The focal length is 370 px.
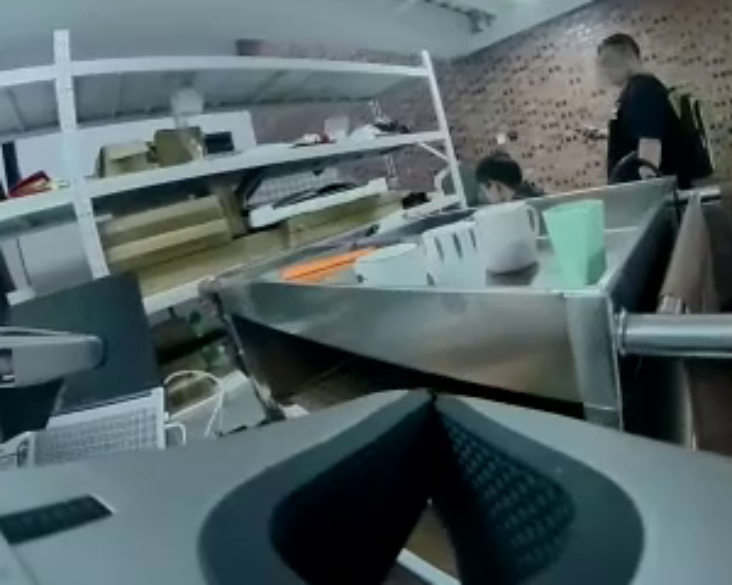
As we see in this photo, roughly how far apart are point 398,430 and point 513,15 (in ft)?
12.83

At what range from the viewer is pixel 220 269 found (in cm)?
135.6

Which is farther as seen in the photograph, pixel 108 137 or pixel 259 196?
pixel 108 137

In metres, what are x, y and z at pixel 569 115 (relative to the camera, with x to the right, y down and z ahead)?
(1.841, -1.585, 2.734)

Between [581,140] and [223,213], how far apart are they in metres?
3.04

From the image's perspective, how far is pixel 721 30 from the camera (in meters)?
1.49

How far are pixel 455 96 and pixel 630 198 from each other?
146.58 inches

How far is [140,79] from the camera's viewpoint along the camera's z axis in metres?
1.15

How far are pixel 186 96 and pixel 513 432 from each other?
1662mm

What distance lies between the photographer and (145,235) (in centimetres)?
118.1

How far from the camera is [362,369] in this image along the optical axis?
2.799ft

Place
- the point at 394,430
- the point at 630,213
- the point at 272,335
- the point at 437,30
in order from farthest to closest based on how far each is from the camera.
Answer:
the point at 437,30
the point at 272,335
the point at 630,213
the point at 394,430

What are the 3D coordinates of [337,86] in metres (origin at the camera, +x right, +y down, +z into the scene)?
(-0.193, -1.132, 1.853)

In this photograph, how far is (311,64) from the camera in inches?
57.82

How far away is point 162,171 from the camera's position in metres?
1.16

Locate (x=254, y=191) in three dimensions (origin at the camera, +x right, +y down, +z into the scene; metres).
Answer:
(-0.458, -0.394, 1.451)

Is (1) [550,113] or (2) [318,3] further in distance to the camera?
(1) [550,113]

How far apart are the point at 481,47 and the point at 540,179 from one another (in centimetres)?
152.1

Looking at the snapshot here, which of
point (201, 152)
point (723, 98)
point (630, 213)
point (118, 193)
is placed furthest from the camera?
point (723, 98)

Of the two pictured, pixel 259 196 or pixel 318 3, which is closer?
pixel 259 196

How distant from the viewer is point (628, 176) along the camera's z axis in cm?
97.9

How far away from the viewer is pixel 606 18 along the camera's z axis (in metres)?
2.12

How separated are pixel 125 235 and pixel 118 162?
27.0 cm
